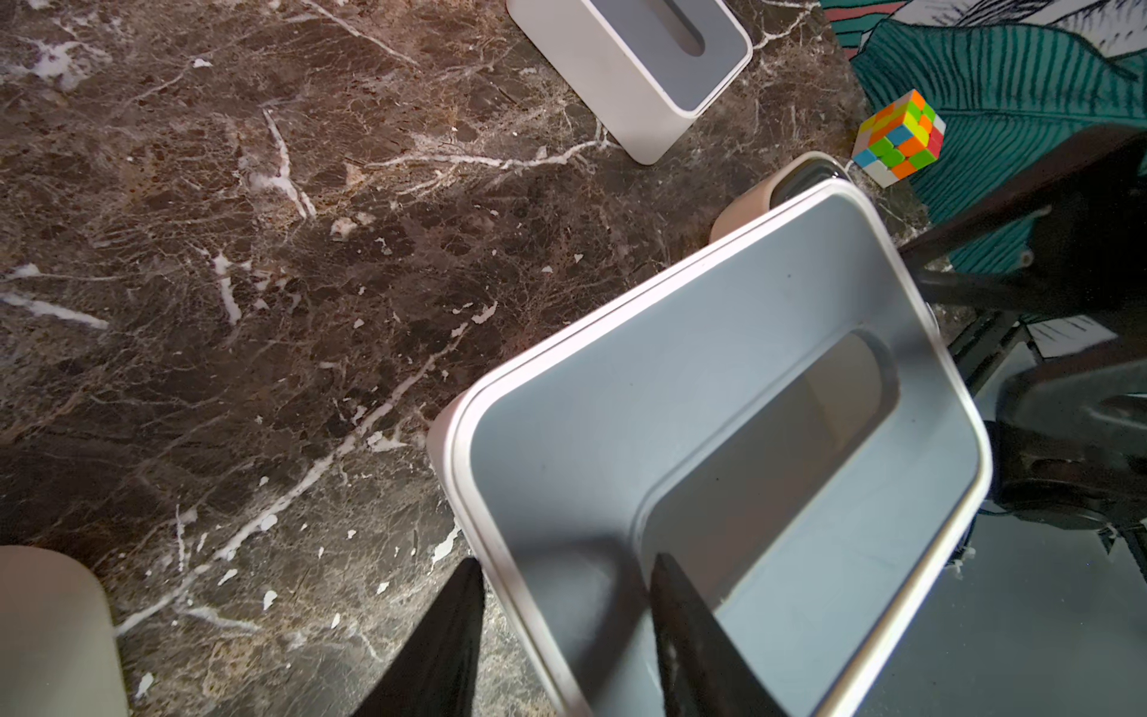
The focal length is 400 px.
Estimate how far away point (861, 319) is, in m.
0.14
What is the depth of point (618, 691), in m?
0.09
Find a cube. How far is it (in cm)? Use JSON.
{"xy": [898, 145], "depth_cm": 42.7}
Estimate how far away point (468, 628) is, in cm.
8.1
